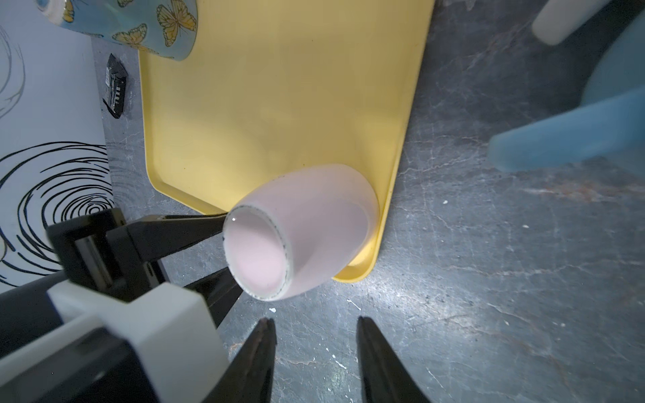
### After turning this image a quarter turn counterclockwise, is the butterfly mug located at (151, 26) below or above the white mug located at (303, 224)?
below

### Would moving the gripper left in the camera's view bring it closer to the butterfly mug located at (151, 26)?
yes

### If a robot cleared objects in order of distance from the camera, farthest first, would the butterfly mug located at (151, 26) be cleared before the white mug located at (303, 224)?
yes

